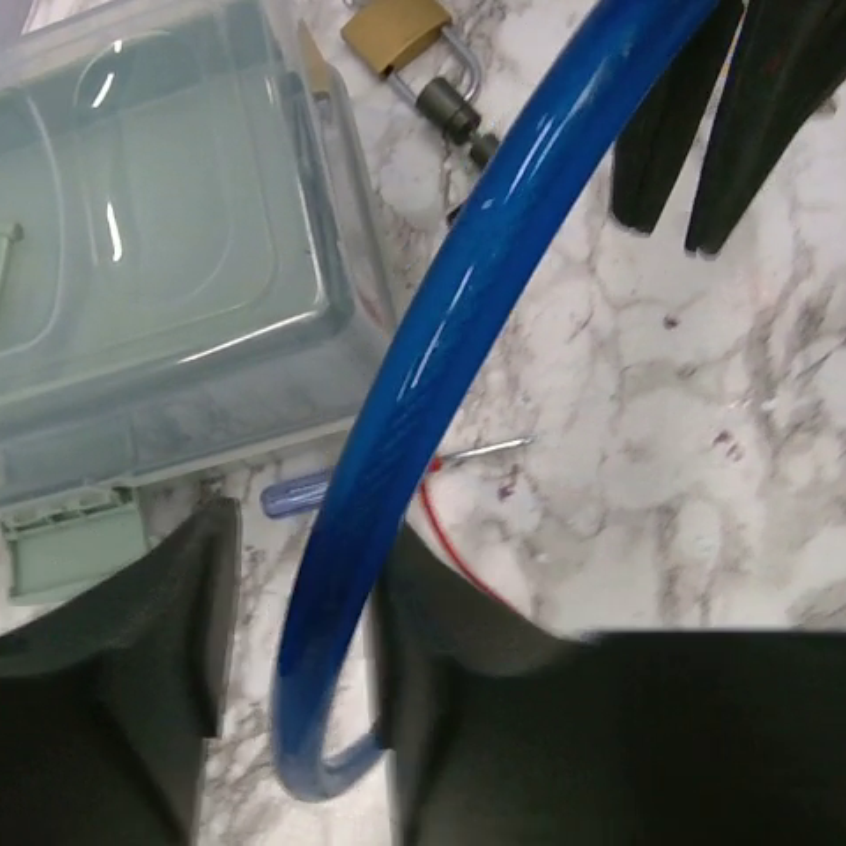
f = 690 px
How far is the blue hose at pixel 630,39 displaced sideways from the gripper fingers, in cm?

right by 4.2

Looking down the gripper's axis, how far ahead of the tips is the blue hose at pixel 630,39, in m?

0.007

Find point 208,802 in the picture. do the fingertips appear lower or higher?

higher

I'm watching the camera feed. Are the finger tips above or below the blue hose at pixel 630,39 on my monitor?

below

